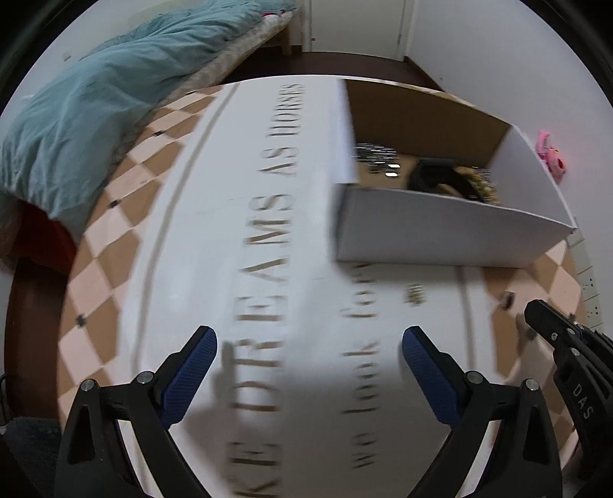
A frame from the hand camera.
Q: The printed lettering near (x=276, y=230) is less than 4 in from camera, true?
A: No.
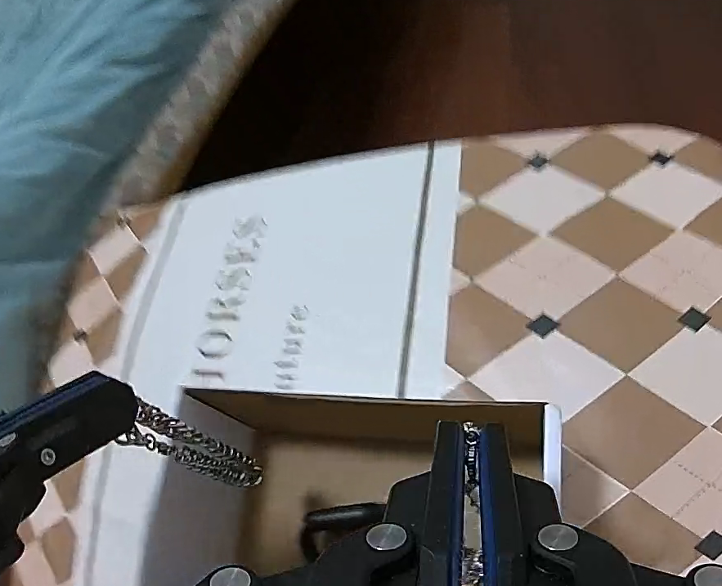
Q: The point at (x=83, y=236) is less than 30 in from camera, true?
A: Yes.
